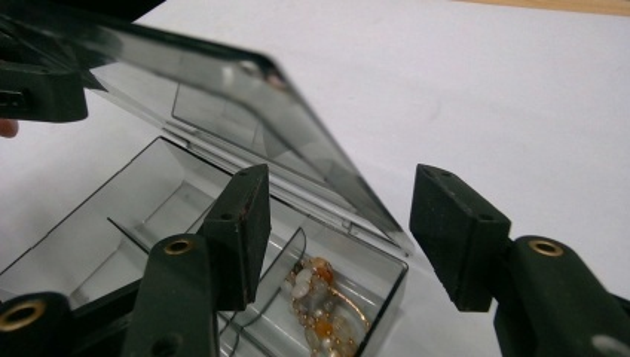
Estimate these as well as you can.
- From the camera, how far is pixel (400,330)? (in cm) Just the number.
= 15.9
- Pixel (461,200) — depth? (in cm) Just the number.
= 7.7
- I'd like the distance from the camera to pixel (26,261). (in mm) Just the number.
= 179
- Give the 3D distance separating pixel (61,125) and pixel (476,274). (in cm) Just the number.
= 40.3
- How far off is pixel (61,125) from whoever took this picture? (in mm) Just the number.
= 332
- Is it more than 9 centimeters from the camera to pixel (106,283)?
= Yes.
